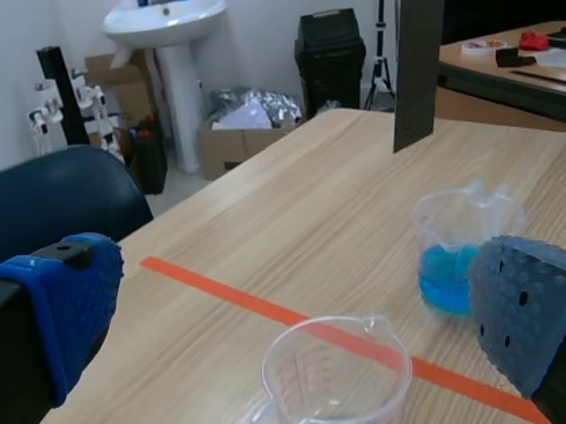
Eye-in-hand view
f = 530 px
Give the pixel coordinates of the black bin. Answer in JSON. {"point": [330, 56]}
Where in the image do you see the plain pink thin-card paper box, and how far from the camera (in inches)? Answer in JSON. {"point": null, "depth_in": null}
Do you think the blue cup or point <470, 62> is closer to the camera? Answer in JSON. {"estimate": "blue cup"}
Please determine how far apart point <326, 31> and point <135, 89> are. Use inches. Answer in JSON. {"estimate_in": 37.9}
